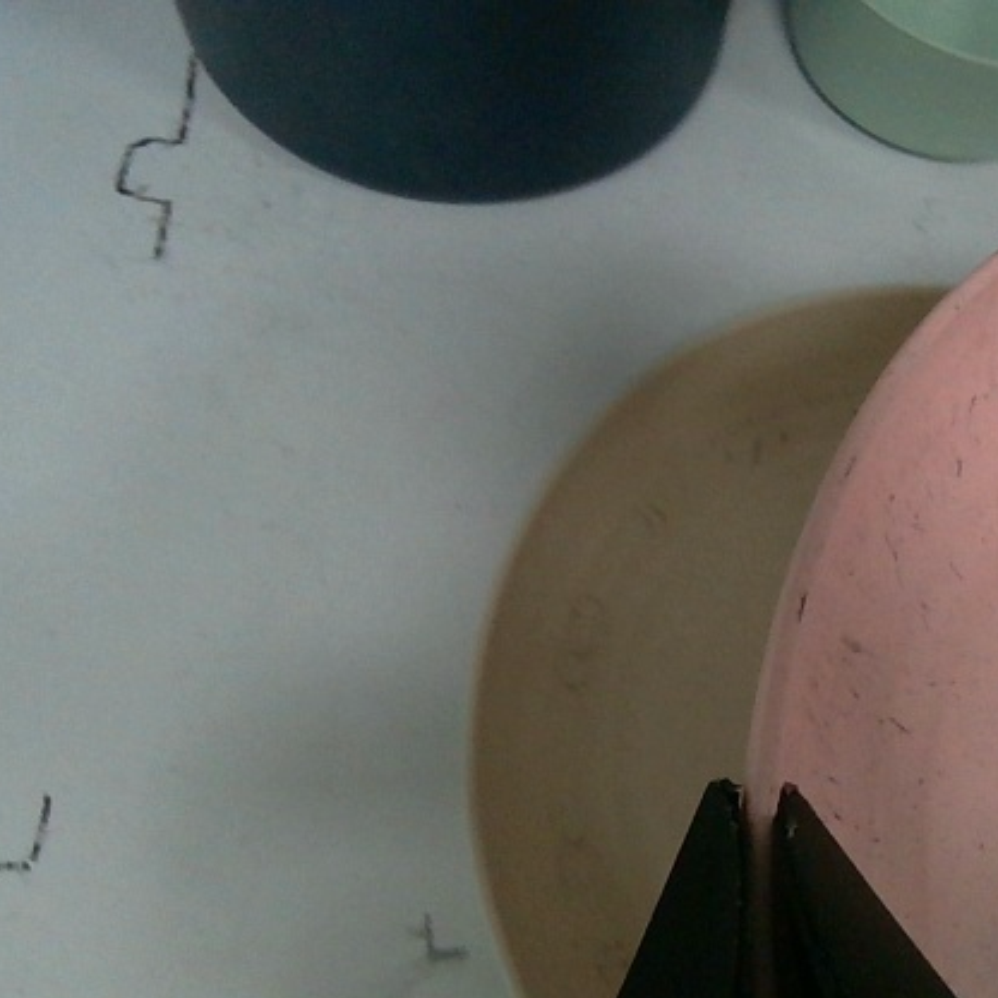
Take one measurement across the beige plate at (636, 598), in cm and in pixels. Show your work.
Physical size ≈ 14.8 cm
Opposite edges: (506, 954), (772, 316)
Apparent size = √((772 - 506)² + (954 - 316)²) = 691 px
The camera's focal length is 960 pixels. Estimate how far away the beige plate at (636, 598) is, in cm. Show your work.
Depth = focal length × physical size / apparent size = 960 × 14.8 / 691 = 20.6 cm
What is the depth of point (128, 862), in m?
0.191
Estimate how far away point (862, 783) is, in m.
0.127
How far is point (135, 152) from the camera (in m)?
0.253
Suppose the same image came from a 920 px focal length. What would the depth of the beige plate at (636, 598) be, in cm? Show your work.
Depth = focal length × physical size / apparent size = 920 × 14.8 / 691 = 19.7 cm
